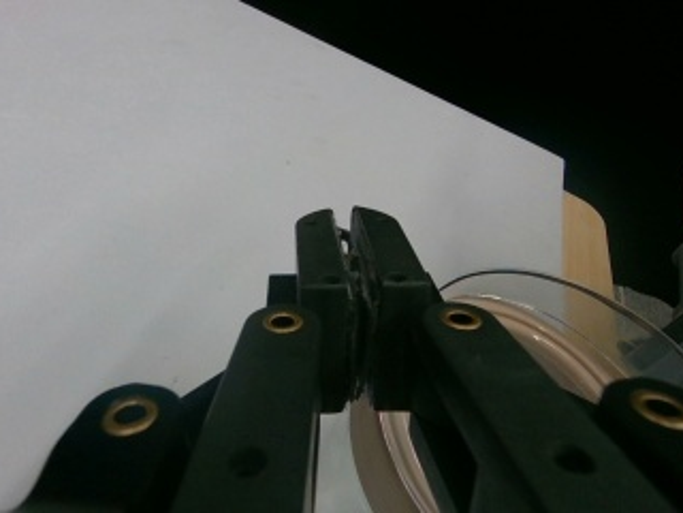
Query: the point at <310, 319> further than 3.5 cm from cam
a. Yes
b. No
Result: a
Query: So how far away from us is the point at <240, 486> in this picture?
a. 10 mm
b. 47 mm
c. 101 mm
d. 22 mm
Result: b
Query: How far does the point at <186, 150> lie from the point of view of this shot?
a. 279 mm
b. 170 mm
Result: a
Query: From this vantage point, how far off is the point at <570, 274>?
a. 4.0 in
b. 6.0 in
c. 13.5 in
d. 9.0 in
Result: c
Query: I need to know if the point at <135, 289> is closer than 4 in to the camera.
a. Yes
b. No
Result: b
